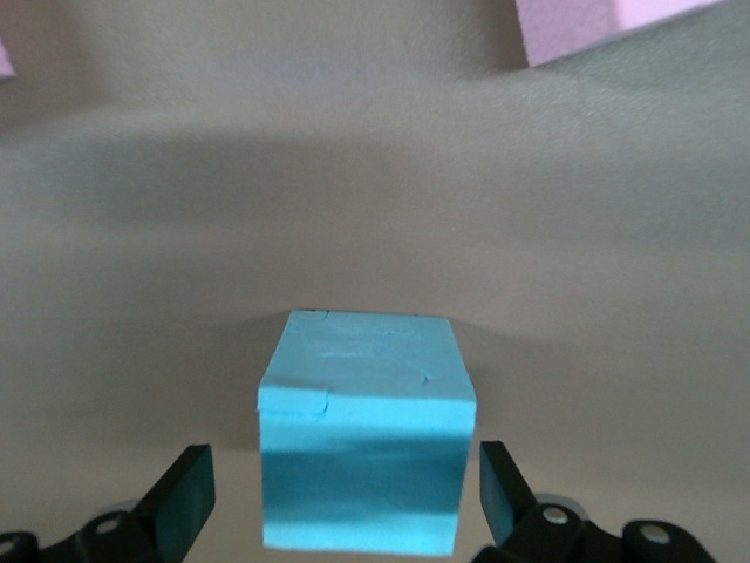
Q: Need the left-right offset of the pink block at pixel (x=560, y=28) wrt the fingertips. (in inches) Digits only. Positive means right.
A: 2.3
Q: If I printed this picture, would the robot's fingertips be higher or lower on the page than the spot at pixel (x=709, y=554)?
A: higher
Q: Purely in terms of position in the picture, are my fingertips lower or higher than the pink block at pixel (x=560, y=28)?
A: lower
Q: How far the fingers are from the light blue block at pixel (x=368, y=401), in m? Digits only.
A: 0.049
